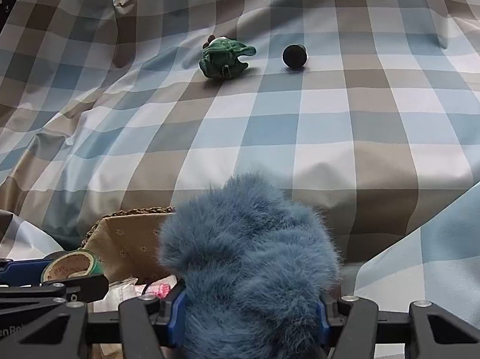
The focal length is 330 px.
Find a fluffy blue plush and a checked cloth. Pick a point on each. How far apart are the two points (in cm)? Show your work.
Fluffy blue plush: at (254, 257), depth ≈ 11.5 cm
Checked cloth: at (435, 125), depth ≈ 33.8 cm
Gap in the image plane ≈ 24.0 cm
Depth gap = 33.8 - 11.5 = 22.3 cm
Straight-line distance = √(gap in the image plane² + depth gap²) = √(24.0² + 22.3²) = 32.8 cm
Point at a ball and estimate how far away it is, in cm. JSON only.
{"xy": [294, 55], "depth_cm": 47.5}
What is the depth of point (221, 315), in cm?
10.6
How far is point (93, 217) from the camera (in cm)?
35.5
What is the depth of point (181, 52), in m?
0.591
